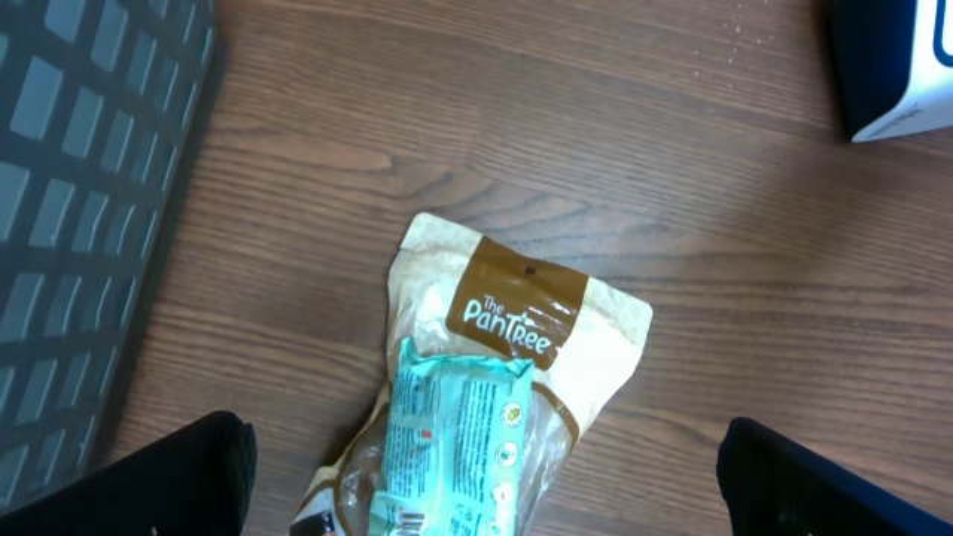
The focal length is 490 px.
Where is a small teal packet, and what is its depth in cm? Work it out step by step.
Position in the image: (448, 489)
Edge pixels: (387, 436), (521, 452)
Size in the image = √((521 - 387)² + (452 - 436)²) = 135 px
True size ≈ 7.0 cm
Distance = focal length · true size / size in the image = 490 · 7.0 / 135 = 25.4 cm
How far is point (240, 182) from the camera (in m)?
0.303
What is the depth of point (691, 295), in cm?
31.7
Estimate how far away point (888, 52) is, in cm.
28.3
